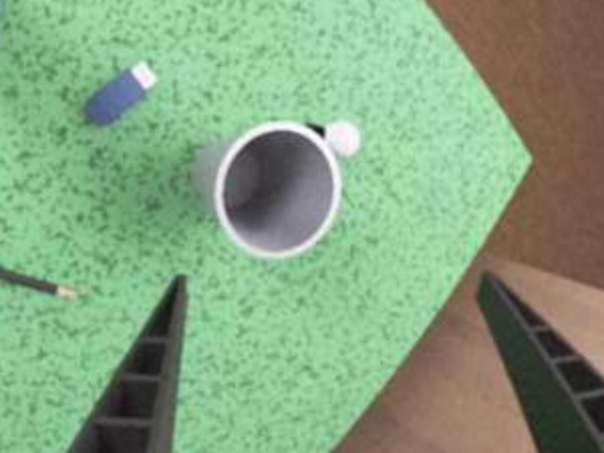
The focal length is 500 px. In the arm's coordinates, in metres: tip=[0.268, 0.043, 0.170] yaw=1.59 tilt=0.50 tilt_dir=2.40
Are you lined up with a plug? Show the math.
Plug: pixel (119, 95)
Spot straight below the gripper: (175, 193)
Error right in the image: about -0.035 m
Error up in the image: about 0.062 m
Image right, in the arm's axes = (cos(yaw), sin(yaw)) = (cos(1.59), sin(1.59)) = (-0.019, 1.000)
Image up, in the arm's axes = (-sin(yaw), cos(yaw)) = (-1.000, -0.019)
Move = error right * image right + error up * image up = -0.035 * (-0.019, 1.000) + 0.062 * (-1.000, -0.019) = (-0.061, -0.036) m
New position = tip + move = (0.268, 0.043) + (-0.061, -0.036) = (0.207, 0.007) m
Length of the move = sqrt((-0.061)^2 + (-0.036)^2) = 0.071 m
Lined up (within 0.02 m)? 0.071 >= 0.02, so no
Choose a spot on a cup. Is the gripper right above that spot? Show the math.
Cup: pixel (268, 188)
Spot straight below the gripper: (175, 193)
Error right in the image: about 0.056 m
Error up in the image: about 0.003 m
Image right, in the arm's axes = (cos(yaw), sin(yaw)) = (cos(1.59), sin(1.59)) = (-0.019, 1.000)
Image up, in the arm's axes = (-sin(yaw), cos(yaw)) = (-1.000, -0.019)
Move = error right * image right + error up * image up = 0.056 * (-0.019, 1.000) + 0.003 * (-1.000, -0.019) = (-0.004, 0.056) m
New position = tip + move = (0.268, 0.043) + (-0.004, 0.056) = (0.264, 0.099) m
Length of the move = sqrt((-0.004)^2 + 0.056^2) = 0.056 m
Lined up (within 0.02 m)? 0.056 >= 0.02, so no
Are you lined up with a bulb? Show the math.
Bulb: pixel (337, 137)
Spot straight below the gripper: (175, 193)
Error right in the image: about 0.104 m
Error up in the image: about 0.035 m
Image right, in the arm's axes = (cos(yaw), sin(yaw)) = (cos(1.59), sin(1.59)) = (-0.019, 1.000)
Image up, in the arm's axes = (-sin(yaw), cos(yaw)) = (-1.000, -0.019)
Move = error right * image right + error up * image up = 0.104 * (-0.019, 1.000) + 0.035 * (-1.000, -0.019) = (-0.037, 0.103) m
New position = tip + move = (0.268, 0.043) + (-0.037, 0.103) = (0.231, 0.146) m
Length of the move = sqrt((-0.037)^2 + 0.103^2) = 0.109 m
Lined up (within 0.02 m)? 0.109 >= 0.02, so no
